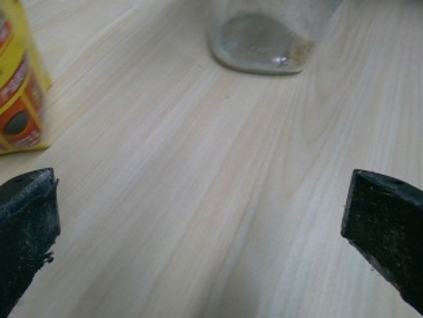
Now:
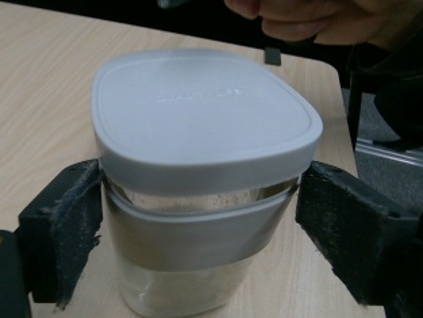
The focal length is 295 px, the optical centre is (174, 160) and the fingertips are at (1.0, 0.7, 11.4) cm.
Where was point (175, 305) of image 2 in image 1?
[249, 52]
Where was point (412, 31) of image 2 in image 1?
out of view
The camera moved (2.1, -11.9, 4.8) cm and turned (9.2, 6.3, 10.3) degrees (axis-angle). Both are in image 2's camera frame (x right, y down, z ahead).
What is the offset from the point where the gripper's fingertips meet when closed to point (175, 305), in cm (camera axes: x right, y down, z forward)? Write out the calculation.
Same point in image 1: (249, 52)
Lens distortion: small
Corrected for the turn = (249, 52) rotated by (-9.2, -6.3, -10.3) degrees = (198, 96)
Disparity in y = 96 - 305 = -209 px
Pixels from centre = 96 - 160 = -64 px
Depth = (focal length × move down - pixels from centre × move ahead) / disparity = (295 × (-11.9) - (-64) × 4.8) / (-209) = (-3510.5 - (-307.2)) / (-209) = -3203.3 / (-209) = 15.3 cm
Right of the camera = (x - centre x) × depth / focal length = (175 - 174) × 15.3 / 295 = 0.1 cm
Down from the camera = (y - centre y) × depth / focal length = (305 - 160) × 15.3 / 295 = 7.5 cm
Offset = (right, down, depth) - fingertips = (0.1, 7.5, 15.3) - (1.0, 0.7, 11.4) = (-0.9, 6.8, 3.9) cm
Would the fingertips close on that exact spot? no
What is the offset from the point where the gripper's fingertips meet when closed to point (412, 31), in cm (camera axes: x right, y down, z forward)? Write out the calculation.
Same point in image 1: out of view, so can't triangulate
Depth by eye ≈ 20.8 cm
Right of the camera ≈ 17.0 cm
Down from the camera ≈ -9.1 cm
Offset = (right, down, depth) - fingertips = (17.0, -9.1, 20.8) - (1.0, 0.7, 11.4) = (16.0, -9.8, 9.4) cm
Would the fingertips close on that exact spot? no
